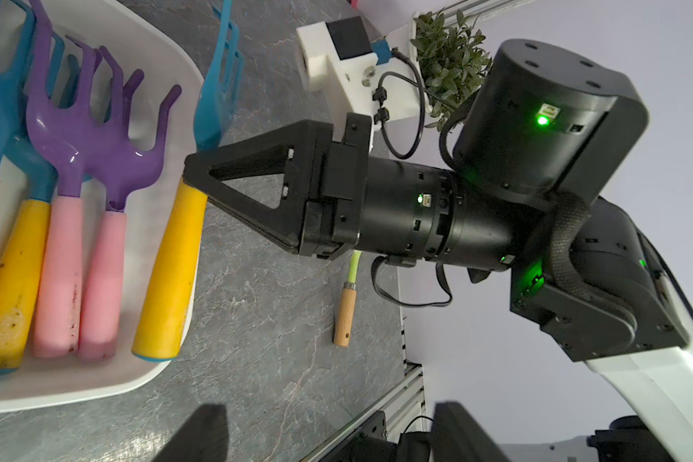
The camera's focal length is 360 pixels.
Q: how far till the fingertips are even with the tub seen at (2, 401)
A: 0.061 m
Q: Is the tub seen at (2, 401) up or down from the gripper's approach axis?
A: Down
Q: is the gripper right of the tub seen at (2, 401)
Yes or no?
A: Yes
